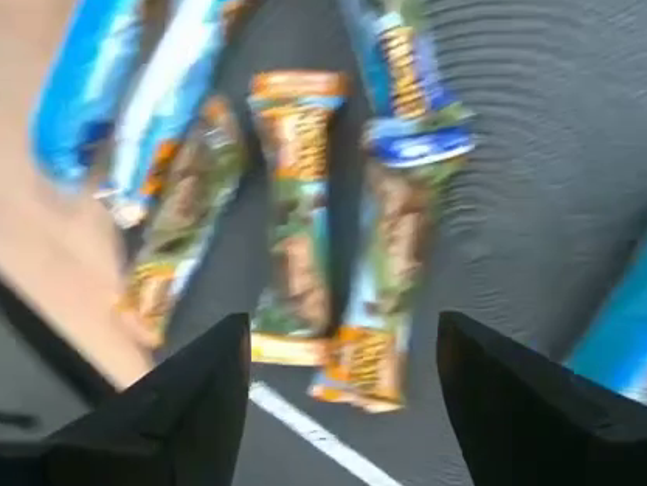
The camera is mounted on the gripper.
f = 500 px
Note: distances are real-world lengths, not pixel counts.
Q: Judging from the image, how far is the point at [168, 329] from the point at [489, 457]?
A: approx 23.1cm
Q: Please tell me the depth of the point at [512, 75] as seen from the camera.
A: Roughly 20.4cm from the viewpoint.
Q: Measure the straight-line distance from the point at [630, 24] to the point at [86, 97].
A: Best guess: 24.2cm.
Q: I want to know how far the point at [92, 483] is from the point at [608, 118].
A: 21.1cm or so.
Q: In terms of distance to the camera, which is greater: the point at [489, 457] or the point at [608, 118]?
A: The point at [608, 118] is farther.
Q: Does the point at [630, 24] fall at a range of less than 33cm from the camera? True or false?
A: true
Q: In this image, which is closer: the point at [86, 97] or the point at [92, 483]?
A: The point at [92, 483] is in front.
Q: Report the depth value at the point at [168, 329].
A: Approximately 28.2cm.
